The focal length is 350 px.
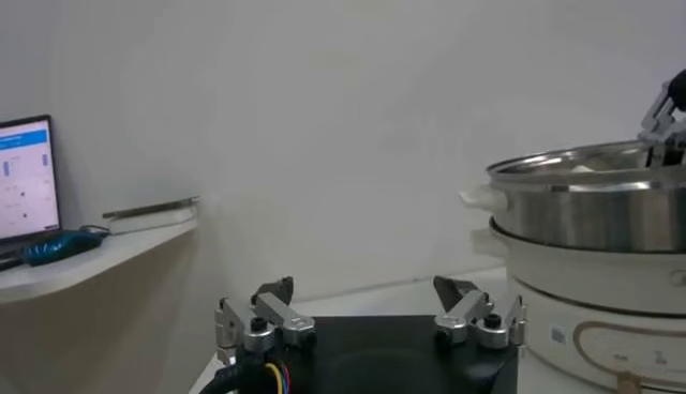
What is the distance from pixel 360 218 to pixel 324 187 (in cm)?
9.4

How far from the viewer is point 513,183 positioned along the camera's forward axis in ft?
1.21

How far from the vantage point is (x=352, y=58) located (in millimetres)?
649

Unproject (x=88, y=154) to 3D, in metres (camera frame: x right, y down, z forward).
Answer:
(-0.497, -0.088, 0.672)

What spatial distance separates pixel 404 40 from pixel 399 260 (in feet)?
1.38

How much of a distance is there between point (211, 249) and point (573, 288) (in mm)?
606

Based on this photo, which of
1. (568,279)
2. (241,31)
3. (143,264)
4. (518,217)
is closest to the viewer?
(568,279)

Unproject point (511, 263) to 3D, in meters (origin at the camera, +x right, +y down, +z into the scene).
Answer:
(0.190, 0.073, 0.403)

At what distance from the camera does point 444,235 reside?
70.3 centimetres

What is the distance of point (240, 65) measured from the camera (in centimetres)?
65.1

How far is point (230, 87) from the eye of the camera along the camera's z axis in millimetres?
656

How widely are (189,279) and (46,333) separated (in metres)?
0.32

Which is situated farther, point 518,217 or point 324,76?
point 324,76

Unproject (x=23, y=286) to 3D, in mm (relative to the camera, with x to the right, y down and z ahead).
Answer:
(-333, 89, 360)

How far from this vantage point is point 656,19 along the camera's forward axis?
639 mm

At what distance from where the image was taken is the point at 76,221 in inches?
26.96

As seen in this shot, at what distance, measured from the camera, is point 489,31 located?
0.64 meters

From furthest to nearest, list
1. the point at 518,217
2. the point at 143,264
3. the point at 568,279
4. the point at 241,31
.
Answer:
the point at 143,264, the point at 241,31, the point at 518,217, the point at 568,279

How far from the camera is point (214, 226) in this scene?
27.20 inches

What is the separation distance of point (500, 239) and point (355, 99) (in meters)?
0.38

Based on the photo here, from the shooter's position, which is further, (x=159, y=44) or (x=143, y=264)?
(x=143, y=264)

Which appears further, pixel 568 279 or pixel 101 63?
pixel 101 63

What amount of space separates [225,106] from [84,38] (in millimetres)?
286
